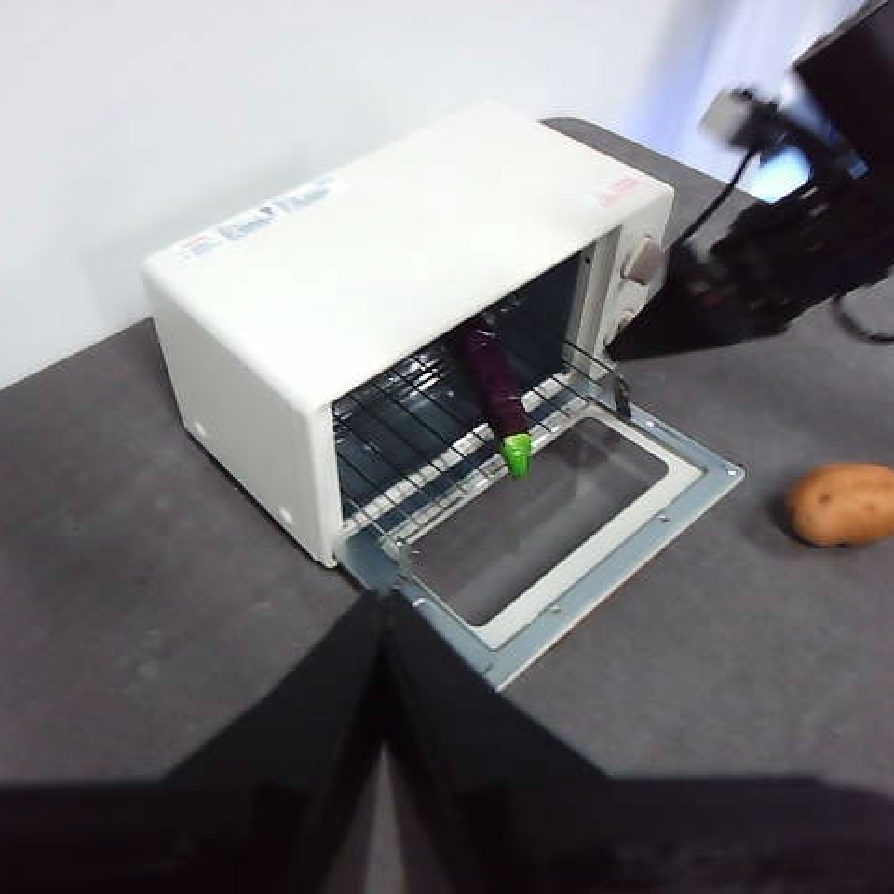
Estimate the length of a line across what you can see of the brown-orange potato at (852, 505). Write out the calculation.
Actual size ≈ 6.3 cm
Endpoints: (852, 462), (852, 544)
Apparent size = 544 − 462 = 82 px
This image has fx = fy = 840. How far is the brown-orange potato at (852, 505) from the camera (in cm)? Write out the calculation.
Depth = focal length × actual size ÷ apparent size = 840 × 6.3 ÷ 82 = 64.5 cm
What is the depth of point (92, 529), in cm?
71.0
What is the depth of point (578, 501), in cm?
71.1
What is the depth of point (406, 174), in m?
0.676
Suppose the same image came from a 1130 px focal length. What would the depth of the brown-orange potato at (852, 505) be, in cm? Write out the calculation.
Depth = focal length × actual size ÷ apparent size = 1130 × 6.3 ÷ 82 = 86.8 cm
